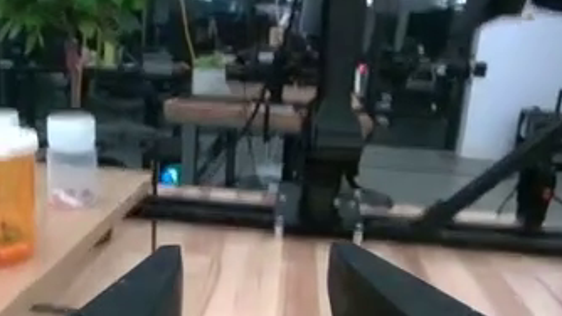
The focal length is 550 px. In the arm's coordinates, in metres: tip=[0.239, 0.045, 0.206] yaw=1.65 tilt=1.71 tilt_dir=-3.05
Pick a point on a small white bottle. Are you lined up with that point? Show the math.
Small white bottle: pixel (69, 125)
Where the gripper would land if lowered straight down: below the picture
Error right in the picture: about -0.104 m
Error up in the picture: about 0.270 m
Picture right, in the arm's axes = (cos(yaw), sin(yaw)) = (cos(1.65), sin(1.65)) = (-0.079, 0.997)
Picture up, in the arm's axes = (-sin(yaw), cos(yaw)) = (-0.997, -0.079)
Move = error right * picture right + error up * picture up = -0.104 * (-0.079, 0.997) + 0.270 * (-0.997, -0.079) = (-0.261, -0.125) m
Goal = tip + move = (0.239, 0.045) + (-0.261, -0.125) = (-0.022, -0.080) m
Distance to move = sqrt((-0.261)^2 + (-0.125)^2) = 0.289 m
Lined up (within 0.02 m)? 0.289 >= 0.02, so no
